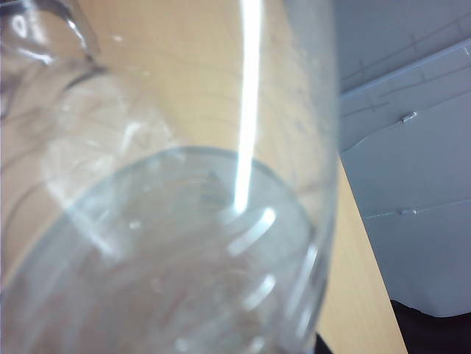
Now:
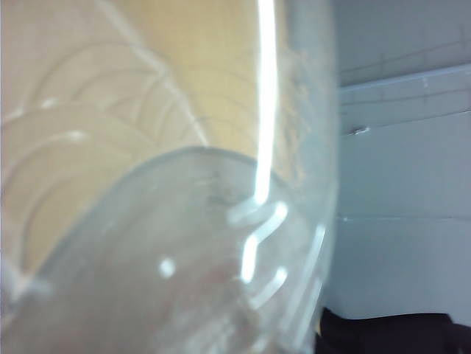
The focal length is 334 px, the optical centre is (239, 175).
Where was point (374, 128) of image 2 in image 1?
[421, 111]
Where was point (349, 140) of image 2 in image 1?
[397, 129]
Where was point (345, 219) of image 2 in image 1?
[414, 211]
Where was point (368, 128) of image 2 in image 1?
[415, 113]
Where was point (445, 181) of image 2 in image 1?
out of view
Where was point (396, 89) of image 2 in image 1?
[436, 66]
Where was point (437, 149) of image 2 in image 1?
out of view
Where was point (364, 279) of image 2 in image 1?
[451, 272]
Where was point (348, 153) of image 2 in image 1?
[401, 142]
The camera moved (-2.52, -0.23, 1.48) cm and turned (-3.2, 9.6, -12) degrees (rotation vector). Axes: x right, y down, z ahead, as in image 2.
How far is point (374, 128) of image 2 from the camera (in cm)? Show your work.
Match in image 1: (421, 111)
Lens distortion: small
Without the rotation = (421, 111) rotated by (3.2, -9.6, 12) degrees = (366, 128)
Shift in x = 366 - 374 = -8 px, too small to triangulate
Depth by eye ~ 151.3 cm
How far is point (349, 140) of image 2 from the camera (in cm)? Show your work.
Match in image 1: (397, 129)
Lens distortion: small
Without the rotation = (397, 129) rotated by (3.2, -9.6, 12) degrees = (342, 140)
Shift in x = 342 - 349 = -7 px, too small to triangulate
Depth by eye ~ 156.8 cm
